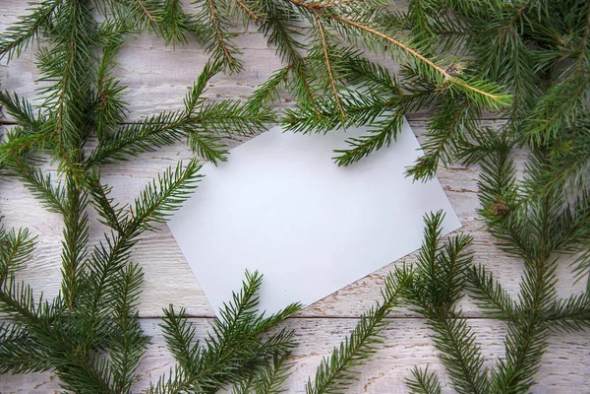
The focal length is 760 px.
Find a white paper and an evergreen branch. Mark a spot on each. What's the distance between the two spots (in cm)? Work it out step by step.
White paper: at (304, 217), depth ≈ 65.6 cm
Evergreen branch: at (122, 242), depth ≈ 62.7 cm
Difference in the image plane ≈ 15.2 cm
Depth difference = 65.6 − 62.7 = 2.9 cm
Total distance = √(difference in the image plane² + depth difference²) = √(15.2² + 2.9²) = 15.5 cm
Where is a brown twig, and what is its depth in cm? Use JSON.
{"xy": [329, 68], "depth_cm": 60.9}
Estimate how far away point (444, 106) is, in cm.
64.0
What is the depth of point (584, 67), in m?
0.58
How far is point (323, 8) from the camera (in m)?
0.60
